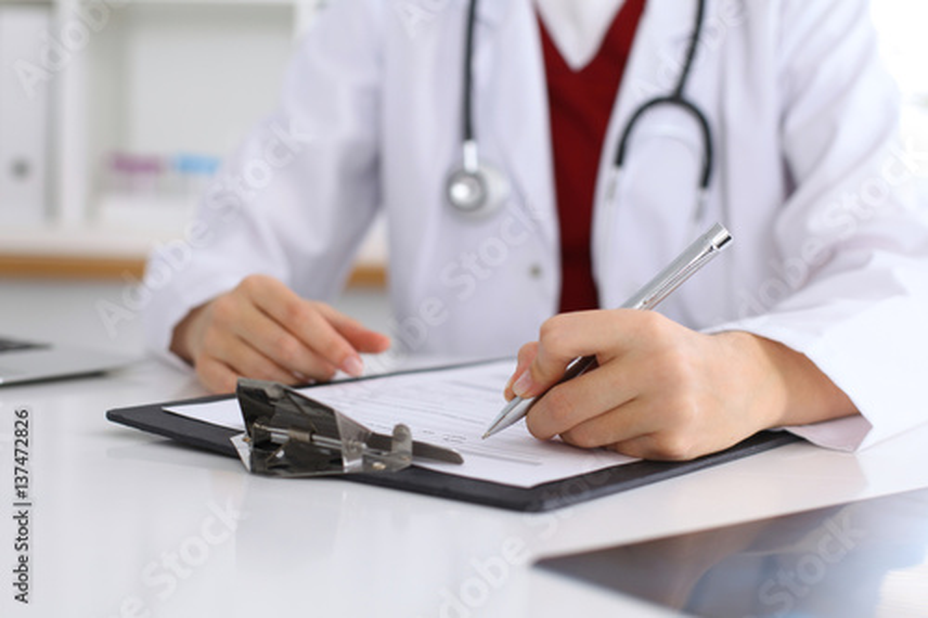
<question>Does the stethoscope chest piece appear closer to the camera than the spot at (336,477) in this picture?</question>
<answer>no</answer>
<question>Depth of the spot at (758,247) from the viewer? I need it in cm. Answer in a sentence.</question>
<answer>The spot at (758,247) sits about 105.0 cm away.</answer>
<question>I need the actual distance from the stethoscope chest piece @ (477,192) to the silver pen @ (637,303), not the on-screen one. I need it in cm. Answer in a sentence.</question>
<answer>That's roughly 40.7 cm.</answer>
<question>Give me the depth of the silver pen. I need it in cm. Answer in a sentence.</question>
<answer>The depth is 69.1 cm.</answer>
<question>What's the distance to the spot at (490,216) from the camera position? I need it in cm. Tell me briefly.</question>
<answer>Roughly 109.6 cm.</answer>
<question>How far into the scene is the black clipboard, counting from the camera? I need it in cm. Tell me briefly.</question>
<answer>62.3 cm.</answer>
<question>Of the two, the spot at (542,162) and the clipboard clip, which one is farther back? Answer in a sentence.</question>
<answer>The more distant is the spot at (542,162).</answer>
